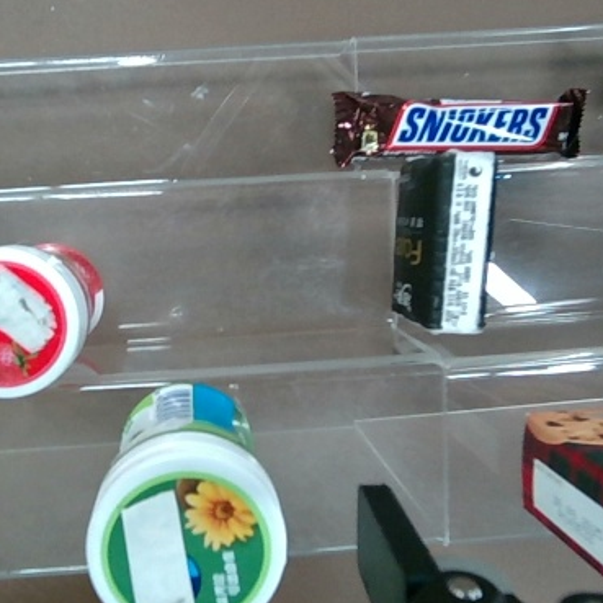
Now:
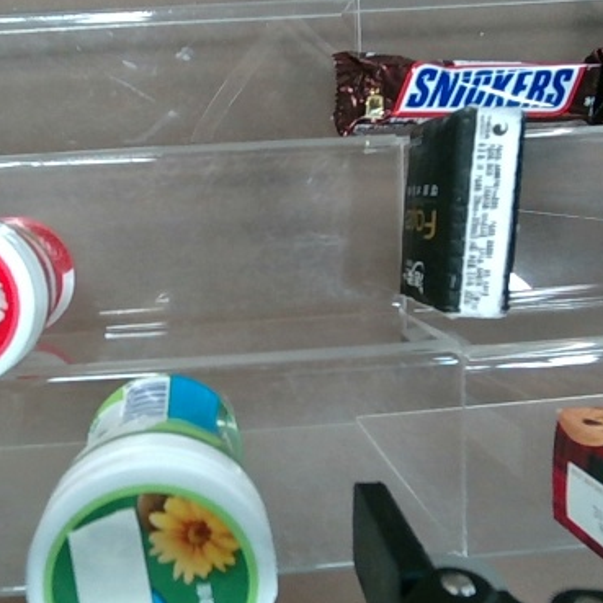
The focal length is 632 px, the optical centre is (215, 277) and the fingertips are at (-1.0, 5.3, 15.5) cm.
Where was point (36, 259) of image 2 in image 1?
[78, 284]
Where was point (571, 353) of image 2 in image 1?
[540, 364]
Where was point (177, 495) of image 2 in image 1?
[207, 480]
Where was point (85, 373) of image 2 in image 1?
[113, 382]
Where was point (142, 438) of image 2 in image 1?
[176, 436]
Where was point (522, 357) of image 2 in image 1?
[496, 367]
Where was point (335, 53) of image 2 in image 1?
[334, 92]
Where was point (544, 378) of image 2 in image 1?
[517, 386]
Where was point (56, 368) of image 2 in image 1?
[89, 377]
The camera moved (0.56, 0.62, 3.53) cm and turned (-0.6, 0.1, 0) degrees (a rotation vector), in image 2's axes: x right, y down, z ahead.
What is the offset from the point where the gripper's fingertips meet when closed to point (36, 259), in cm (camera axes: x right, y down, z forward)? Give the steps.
In image 1: (78, 284)
Lens distortion: small
Without the rotation = (78, 284) rotated by (0.6, -0.1, 0) degrees = (77, 277)
Parallax in x = 77 - 36 = 41 px
Pixels from centre = 77 - 215 = -138 px
Depth = (focal length * move right - pixels from centre * move ahead) / parallax = (632 * 0.56 - (-138) * 3.53) / 41 = (353.92 - (-487.14)) / 41 = 841.06 / 41 = 20.5 cm
Right of the camera = (x - centre x) * depth / focal length = (36 - 215) * 20.5 / 632 = -5.8 cm
Down from the camera = (y - centre y) * depth / focal length = (259 - 277) * 20.5 / 632 = -0.6 cm
Offset = (right, down, depth) - fingertips = (-5.8, -0.6, 20.5) - (-1.0, 5.3, 15.5) = (-4.8, -5.9, 5.0) cm
Between the fingers? no
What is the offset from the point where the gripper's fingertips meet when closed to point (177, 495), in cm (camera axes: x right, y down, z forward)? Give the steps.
In image 1: (207, 480)
Lens distortion: small
Without the rotation = (207, 480) rotated by (0.6, -0.1, 0) degrees = (206, 473)
Parallax in x = 206 - 177 = 29 px
Pixels from centre = 206 - 215 = -9 px
Depth = (focal length * move right - pixels from centre * move ahead) / parallax = (632 * 0.56 - (-9) * 3.53) / 29 = (353.92 - (-31.77)) / 29 = 385.69 / 29 = 13.3 cm
Right of the camera = (x - centre x) * depth / focal length = (177 - 215) * 13.3 / 632 = -0.8 cm
Down from the camera = (y - centre y) * depth / focal length = (495 - 277) * 13.3 / 632 = 4.6 cm
Offset = (right, down, depth) - fingertips = (-0.8, 4.6, 13.3) - (-1.0, 5.3, 15.5) = (0.2, -0.7, -2.2) cm
Between the fingers? yes
